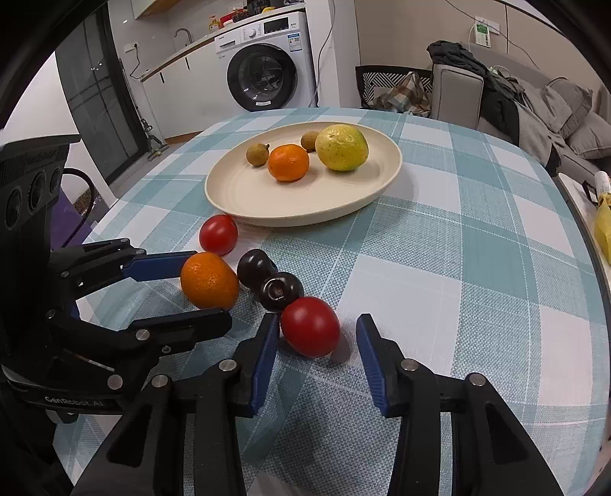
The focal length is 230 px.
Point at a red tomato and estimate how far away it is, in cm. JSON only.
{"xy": [308, 322], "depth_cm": 10.9}
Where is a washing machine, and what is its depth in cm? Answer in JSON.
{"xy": [270, 76], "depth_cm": 116.0}
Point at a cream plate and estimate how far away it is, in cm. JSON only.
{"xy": [243, 190], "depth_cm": 22.7}
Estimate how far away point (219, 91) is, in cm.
132.8
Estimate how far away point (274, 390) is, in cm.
11.3
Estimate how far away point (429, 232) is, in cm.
17.0
